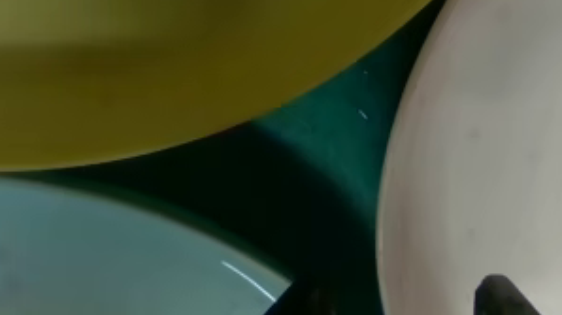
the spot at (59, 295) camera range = 14 cm
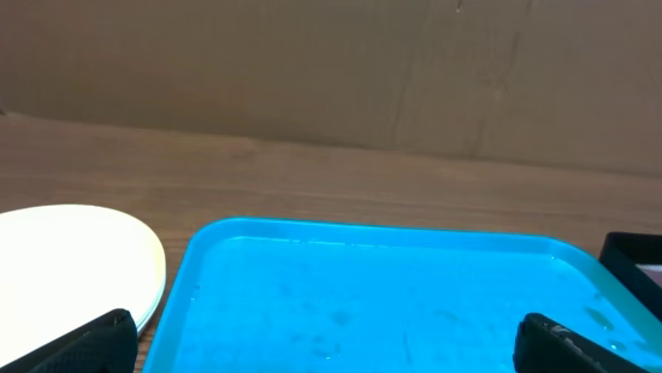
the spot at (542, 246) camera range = 43 cm
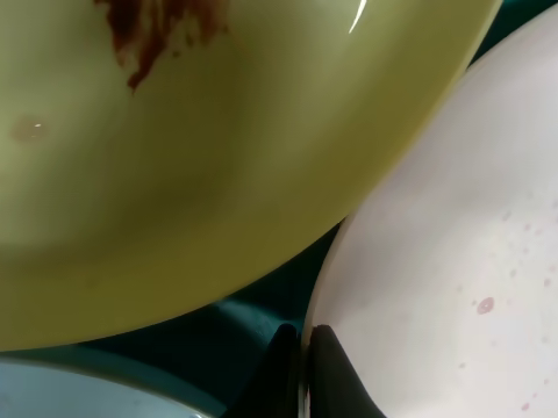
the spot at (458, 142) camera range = 9 cm
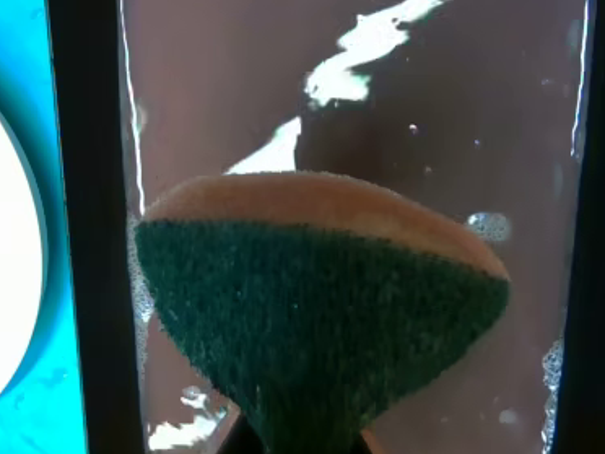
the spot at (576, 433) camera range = 21 cm
